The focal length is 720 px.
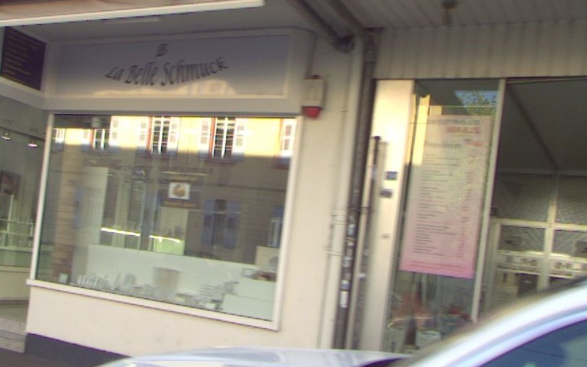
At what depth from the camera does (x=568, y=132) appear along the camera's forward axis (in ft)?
25.2

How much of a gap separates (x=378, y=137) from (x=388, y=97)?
329 millimetres

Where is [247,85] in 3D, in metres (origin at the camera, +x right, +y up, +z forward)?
(-0.44, 0.85, 6.72)

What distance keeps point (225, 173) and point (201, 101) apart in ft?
13.6

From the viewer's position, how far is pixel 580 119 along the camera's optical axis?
23.5 ft

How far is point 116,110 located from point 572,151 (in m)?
5.07

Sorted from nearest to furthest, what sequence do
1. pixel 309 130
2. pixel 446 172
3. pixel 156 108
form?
1. pixel 446 172
2. pixel 309 130
3. pixel 156 108

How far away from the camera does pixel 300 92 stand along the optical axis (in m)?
6.57

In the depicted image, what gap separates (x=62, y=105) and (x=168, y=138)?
1.42m

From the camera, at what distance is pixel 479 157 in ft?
19.9

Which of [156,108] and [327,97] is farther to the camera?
[156,108]

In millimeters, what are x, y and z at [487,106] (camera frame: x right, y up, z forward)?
(1694, 640, 6889)

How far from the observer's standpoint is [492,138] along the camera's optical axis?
610 centimetres

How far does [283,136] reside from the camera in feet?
23.9

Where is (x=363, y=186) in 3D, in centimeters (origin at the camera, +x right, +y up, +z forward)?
(56, -3, 628)

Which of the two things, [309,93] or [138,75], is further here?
[138,75]

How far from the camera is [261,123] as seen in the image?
23.1 feet

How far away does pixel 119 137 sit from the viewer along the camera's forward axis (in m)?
8.93

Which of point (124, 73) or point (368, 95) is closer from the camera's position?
point (368, 95)

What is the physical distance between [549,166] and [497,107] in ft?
11.4

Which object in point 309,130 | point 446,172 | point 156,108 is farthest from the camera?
point 156,108

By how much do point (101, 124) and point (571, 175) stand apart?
19.9ft

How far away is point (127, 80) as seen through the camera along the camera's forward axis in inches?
286
